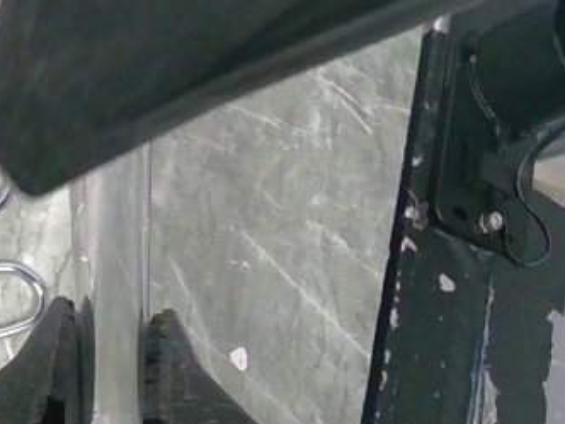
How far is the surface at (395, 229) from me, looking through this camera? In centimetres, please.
40.3 cm
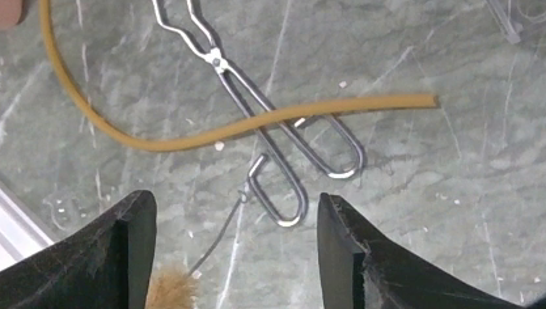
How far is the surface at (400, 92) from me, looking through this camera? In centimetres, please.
33.3 cm
